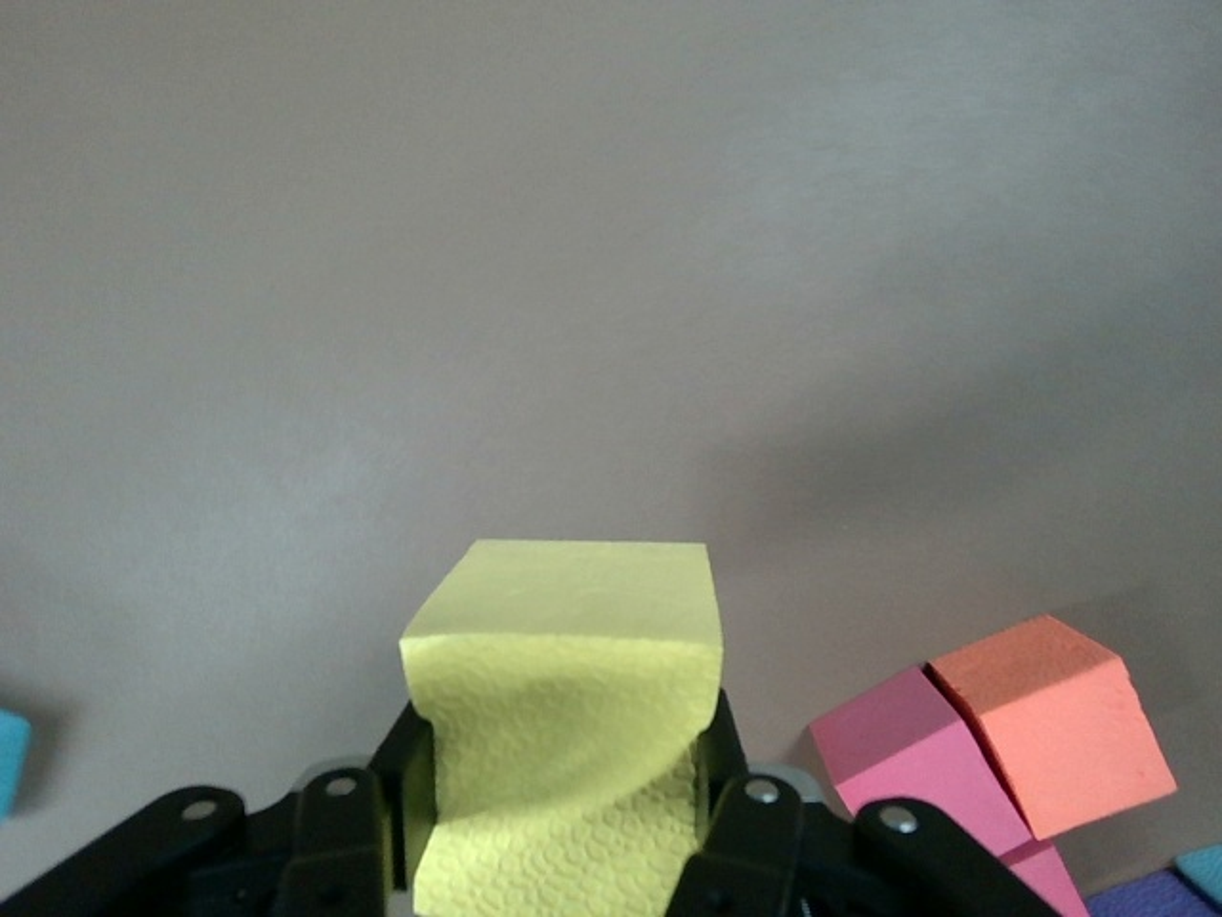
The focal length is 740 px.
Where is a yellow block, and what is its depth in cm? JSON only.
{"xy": [562, 660], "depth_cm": 13.9}
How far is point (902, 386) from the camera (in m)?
0.341
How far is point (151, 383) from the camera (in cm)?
36.1
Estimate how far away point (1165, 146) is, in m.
0.323
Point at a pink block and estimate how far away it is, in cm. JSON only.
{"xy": [898, 740], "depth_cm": 30.8}
